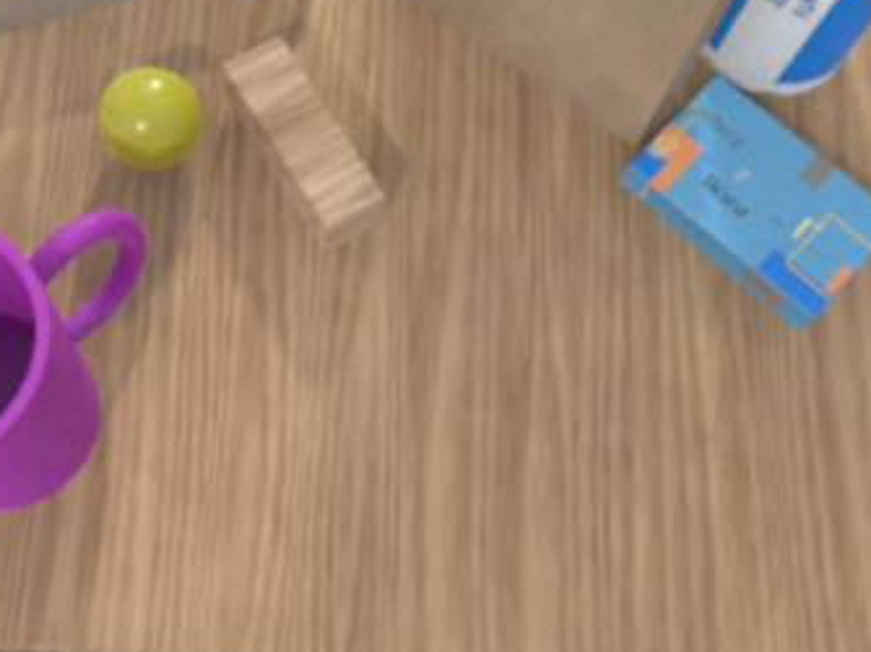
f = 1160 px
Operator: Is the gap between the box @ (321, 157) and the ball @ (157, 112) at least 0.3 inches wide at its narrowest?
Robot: yes
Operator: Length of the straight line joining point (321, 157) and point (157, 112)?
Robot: approx. 2.5 inches
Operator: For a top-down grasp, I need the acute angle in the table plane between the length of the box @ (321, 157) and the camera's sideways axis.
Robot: approx. 58°
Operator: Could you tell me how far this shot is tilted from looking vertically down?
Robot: approx. 18°
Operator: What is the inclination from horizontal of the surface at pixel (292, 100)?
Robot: approx. 0°
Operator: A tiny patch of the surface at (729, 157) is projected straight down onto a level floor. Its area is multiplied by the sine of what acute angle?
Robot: approx. 90°
